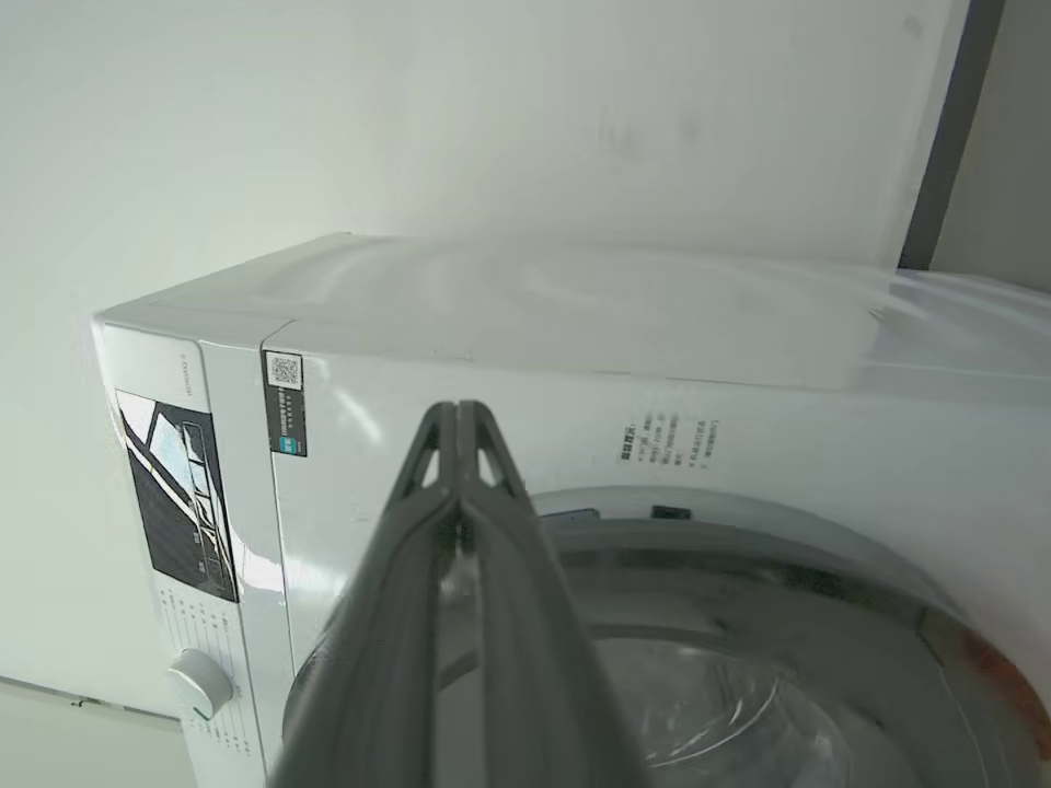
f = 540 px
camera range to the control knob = 42.4cm
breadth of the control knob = 5.2cm
